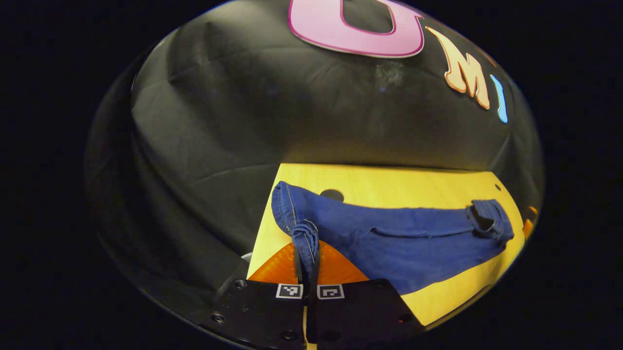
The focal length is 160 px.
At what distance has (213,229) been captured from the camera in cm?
46.6

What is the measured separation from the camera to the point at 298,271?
0.08 meters

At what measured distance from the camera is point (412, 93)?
199mm

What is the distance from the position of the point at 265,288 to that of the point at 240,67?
1.009ft

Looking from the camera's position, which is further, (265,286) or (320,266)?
(320,266)

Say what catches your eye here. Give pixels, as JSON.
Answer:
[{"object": "jeans", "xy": [413, 242]}]

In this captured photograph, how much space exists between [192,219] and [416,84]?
28.51 inches

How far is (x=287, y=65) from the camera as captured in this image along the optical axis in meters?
0.18

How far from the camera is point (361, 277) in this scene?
0.07m

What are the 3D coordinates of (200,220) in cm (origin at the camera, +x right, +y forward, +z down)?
(-39.1, 42.8, 17.3)

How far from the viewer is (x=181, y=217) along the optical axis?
359mm

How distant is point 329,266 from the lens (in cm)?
9.0

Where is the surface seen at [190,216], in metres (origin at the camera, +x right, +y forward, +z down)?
(-0.408, 0.395, 0.147)

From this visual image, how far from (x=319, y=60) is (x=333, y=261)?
284 millimetres

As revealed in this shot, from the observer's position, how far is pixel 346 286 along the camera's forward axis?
2.38 inches

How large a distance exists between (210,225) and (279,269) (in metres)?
0.52
